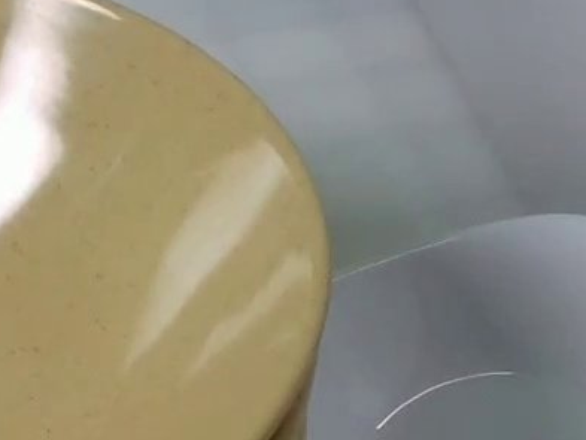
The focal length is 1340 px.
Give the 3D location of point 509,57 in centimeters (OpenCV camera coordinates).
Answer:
(7.5, -5.7, 49.1)

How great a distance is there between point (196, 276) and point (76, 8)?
0.085 metres

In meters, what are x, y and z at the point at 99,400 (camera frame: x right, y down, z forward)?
(-0.044, 0.041, 0.305)

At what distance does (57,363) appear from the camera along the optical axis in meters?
0.320

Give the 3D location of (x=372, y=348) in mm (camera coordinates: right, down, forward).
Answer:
(20, 34, 359)

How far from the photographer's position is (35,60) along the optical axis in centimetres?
34.3

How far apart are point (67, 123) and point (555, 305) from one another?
13.8 centimetres

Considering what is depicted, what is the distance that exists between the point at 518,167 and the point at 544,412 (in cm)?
14.6

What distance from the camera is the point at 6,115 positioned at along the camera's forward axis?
0.346 meters

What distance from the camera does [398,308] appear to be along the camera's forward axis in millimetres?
366

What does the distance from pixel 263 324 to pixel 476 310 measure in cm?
11.7

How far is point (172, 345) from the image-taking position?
0.969 feet

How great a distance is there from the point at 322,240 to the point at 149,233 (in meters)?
0.061

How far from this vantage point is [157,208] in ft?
1.047

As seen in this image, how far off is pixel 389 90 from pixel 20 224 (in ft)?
0.741

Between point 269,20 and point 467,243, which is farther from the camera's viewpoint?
point 269,20

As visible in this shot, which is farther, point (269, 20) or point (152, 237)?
point (269, 20)

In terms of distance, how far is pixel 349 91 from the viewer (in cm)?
53.1

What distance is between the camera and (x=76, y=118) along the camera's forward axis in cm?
33.8

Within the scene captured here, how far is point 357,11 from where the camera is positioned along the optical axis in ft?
1.876
